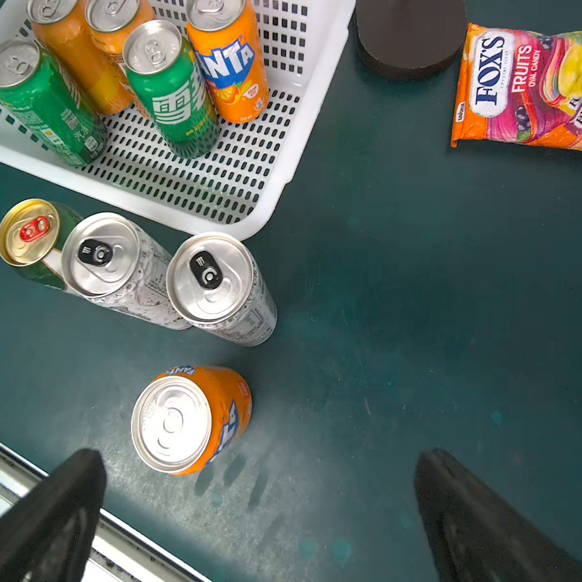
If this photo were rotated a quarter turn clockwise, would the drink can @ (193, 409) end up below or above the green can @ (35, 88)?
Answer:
below
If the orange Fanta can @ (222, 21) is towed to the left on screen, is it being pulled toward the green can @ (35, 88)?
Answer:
yes
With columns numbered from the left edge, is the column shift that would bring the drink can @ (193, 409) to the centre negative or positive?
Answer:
positive
